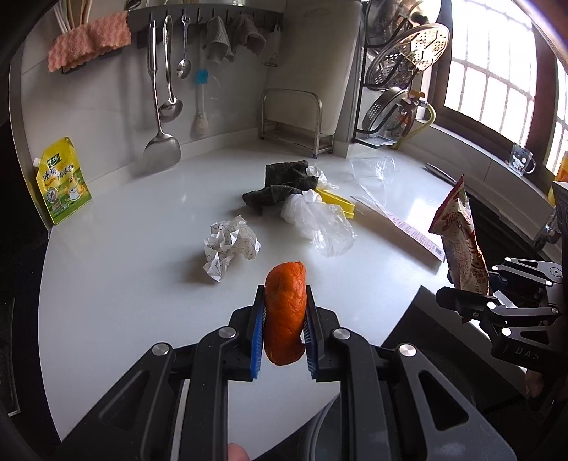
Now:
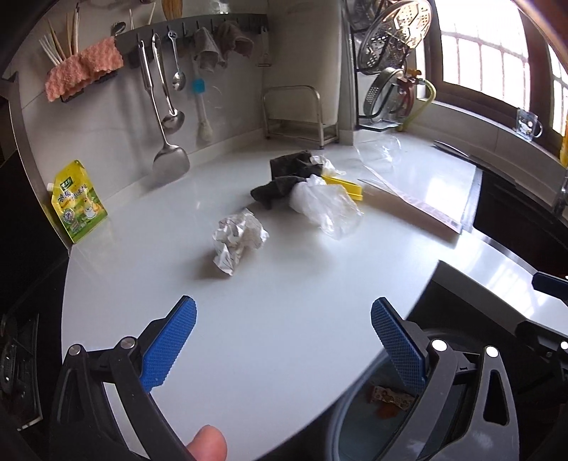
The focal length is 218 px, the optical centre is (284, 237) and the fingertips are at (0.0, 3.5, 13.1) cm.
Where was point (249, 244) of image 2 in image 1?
[239, 251]
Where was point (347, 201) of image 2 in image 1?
[343, 223]
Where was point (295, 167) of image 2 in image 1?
[291, 176]
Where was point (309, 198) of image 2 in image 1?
[304, 213]
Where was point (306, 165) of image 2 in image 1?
[302, 176]
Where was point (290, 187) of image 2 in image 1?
[284, 197]
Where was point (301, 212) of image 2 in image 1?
[293, 224]
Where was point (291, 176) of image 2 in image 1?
[287, 186]
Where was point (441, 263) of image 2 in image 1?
[422, 288]
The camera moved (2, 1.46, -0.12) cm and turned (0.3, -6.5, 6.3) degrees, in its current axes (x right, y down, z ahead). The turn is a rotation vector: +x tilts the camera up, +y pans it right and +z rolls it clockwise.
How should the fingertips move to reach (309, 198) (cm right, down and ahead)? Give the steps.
Match in image 1: (304, 213)
Lens distortion: small
Corrected for the turn = (304, 213) rotated by (-0.3, 6.5, -6.3) degrees = (326, 210)
Shift in x = 326 - 309 = 17 px
Pixels from centre = 326 - 284 = 42 px
Depth = (focal length * move right - pixels from centre * move ahead) / shift = (218 * 2 - 42 * (-0.12)) / 17 = (436 - (-5.04)) / 17 = 441.04 / 17 = 25.9 cm
Right of the camera = (x - centre x) * depth / focal length = (309 - 284) * 25.9 / 218 = 3.0 cm
Down from the camera = (y - centre y) * depth / focal length = (198 - 237) * 25.9 / 218 = -4.6 cm
Offset = (right, down, depth) - fingertips = (3.0, -4.6, 25.9) - (0.0, 3.5, 13.1) = (3.0, -8.1, 12.8) cm
If I closed now, would that point be between the fingertips? no
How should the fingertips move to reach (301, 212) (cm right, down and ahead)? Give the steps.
Match in image 1: (293, 224)
Lens distortion: small
Corrected for the turn = (293, 224) rotated by (-0.3, 6.5, -6.3) degrees = (316, 223)
Shift in x = 316 - 301 = 15 px
Pixels from centre = 316 - 284 = 32 px
Depth = (focal length * move right - pixels from centre * move ahead) / shift = (218 * 2 - 32 * (-0.12)) / 15 = (436 - (-3.84)) / 15 = 439.84 / 15 = 29.3 cm
Right of the camera = (x - centre x) * depth / focal length = (301 - 284) * 29.3 / 218 = 2.3 cm
Down from the camera = (y - centre y) * depth / focal length = (212 - 237) * 29.3 / 218 = -3.4 cm
Offset = (right, down, depth) - fingertips = (2.3, -3.4, 29.3) - (0.0, 3.5, 13.1) = (2.3, -6.9, 16.2) cm
If I closed now, would that point be between the fingertips? no
